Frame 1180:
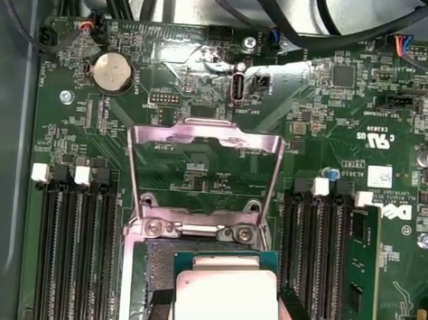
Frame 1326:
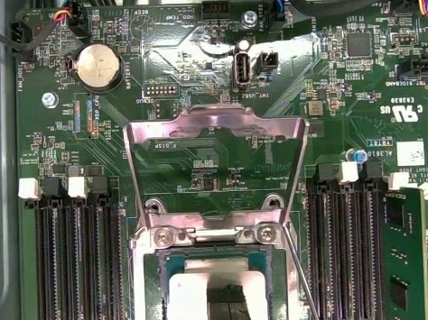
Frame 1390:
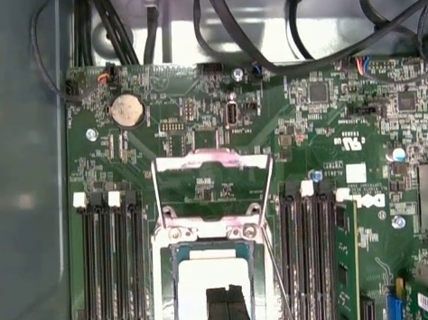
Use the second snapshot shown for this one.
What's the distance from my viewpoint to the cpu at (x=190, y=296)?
It's about 15.7 cm away.
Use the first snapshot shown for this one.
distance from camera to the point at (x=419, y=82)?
It's about 19.5 cm away.
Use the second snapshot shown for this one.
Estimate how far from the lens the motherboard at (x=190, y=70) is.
Around 16.7 cm.
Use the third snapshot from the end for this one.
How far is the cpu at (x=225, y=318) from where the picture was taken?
Its depth is about 14.6 cm.
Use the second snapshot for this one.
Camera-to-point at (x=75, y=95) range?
16.5 cm.
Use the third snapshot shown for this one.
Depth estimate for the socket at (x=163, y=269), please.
Roughly 22.5 cm.
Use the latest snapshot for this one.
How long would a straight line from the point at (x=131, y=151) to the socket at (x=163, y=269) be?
7.7 cm or so.
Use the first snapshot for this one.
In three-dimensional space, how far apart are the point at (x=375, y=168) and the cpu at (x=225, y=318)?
11.1 cm
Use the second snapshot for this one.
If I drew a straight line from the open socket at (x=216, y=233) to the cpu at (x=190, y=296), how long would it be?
approx 3.0 cm
